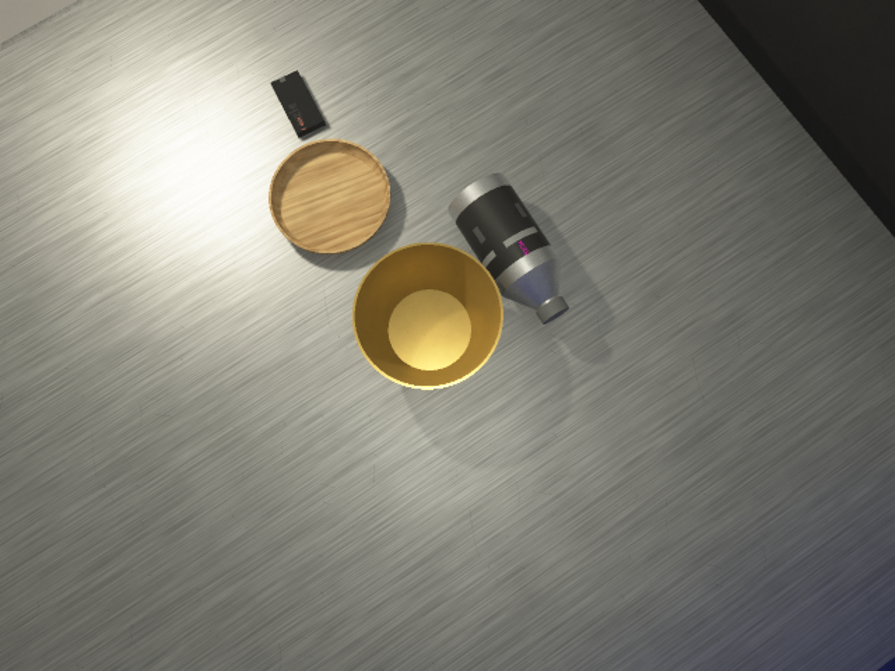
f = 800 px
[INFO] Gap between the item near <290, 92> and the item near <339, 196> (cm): 2.1 centimeters
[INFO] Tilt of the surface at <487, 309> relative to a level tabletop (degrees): 67°
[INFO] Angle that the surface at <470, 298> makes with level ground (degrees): 62°
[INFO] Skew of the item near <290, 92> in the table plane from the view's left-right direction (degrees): 63°
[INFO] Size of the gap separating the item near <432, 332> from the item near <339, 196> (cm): 5.1 centimeters
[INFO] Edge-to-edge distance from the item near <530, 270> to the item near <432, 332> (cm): 1.2 centimeters
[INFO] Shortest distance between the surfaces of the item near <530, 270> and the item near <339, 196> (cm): 6.1 centimeters
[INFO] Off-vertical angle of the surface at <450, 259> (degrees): 18°
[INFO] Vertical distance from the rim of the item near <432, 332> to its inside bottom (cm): 6.3 centimeters
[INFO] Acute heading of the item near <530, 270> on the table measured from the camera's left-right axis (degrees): 59°
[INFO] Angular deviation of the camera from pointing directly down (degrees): 12°
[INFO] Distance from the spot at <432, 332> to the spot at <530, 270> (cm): 12.0 centimeters
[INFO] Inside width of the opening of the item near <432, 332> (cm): 13.5 centimeters
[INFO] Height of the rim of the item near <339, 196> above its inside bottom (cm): 1.5 centimeters
